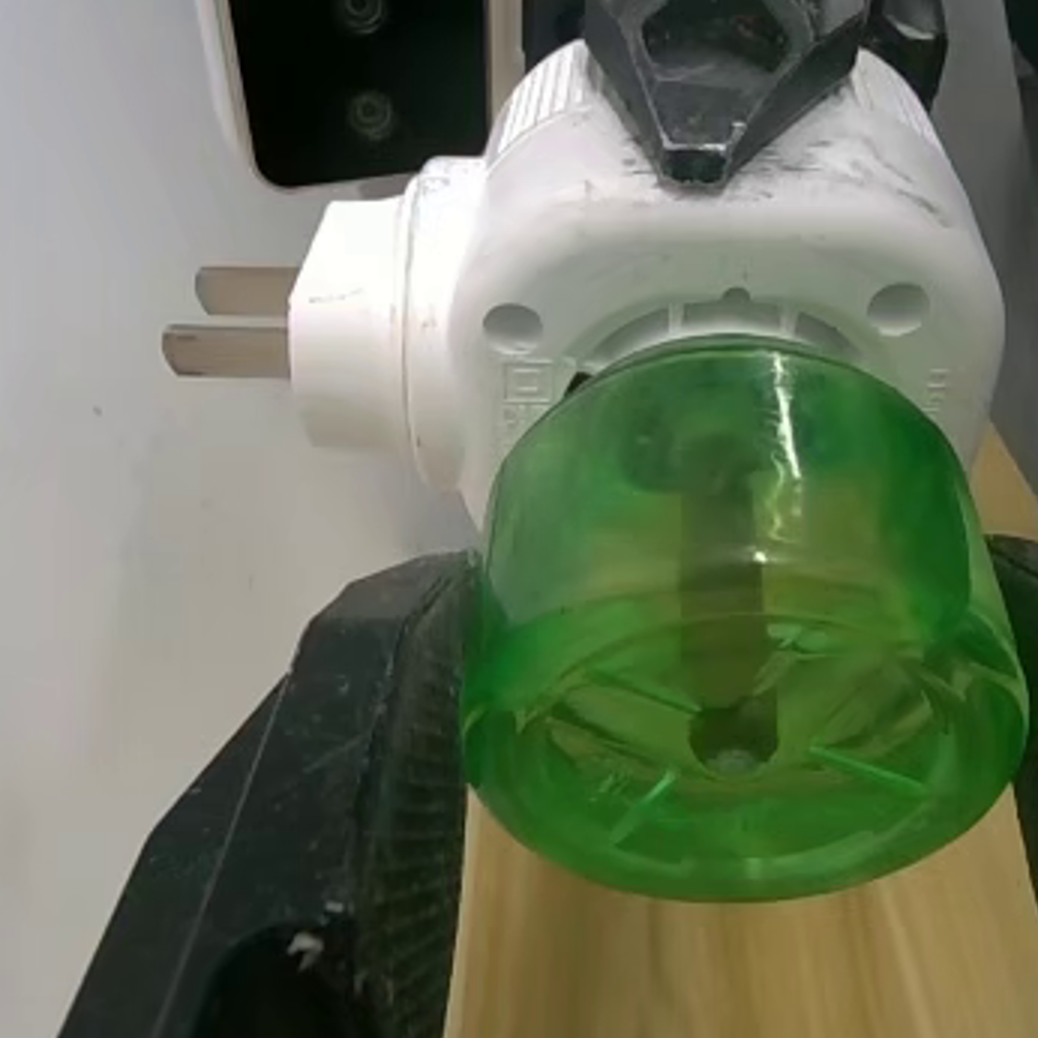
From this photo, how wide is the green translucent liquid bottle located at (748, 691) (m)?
0.038 metres
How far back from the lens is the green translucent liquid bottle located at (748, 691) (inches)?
3.3 inches
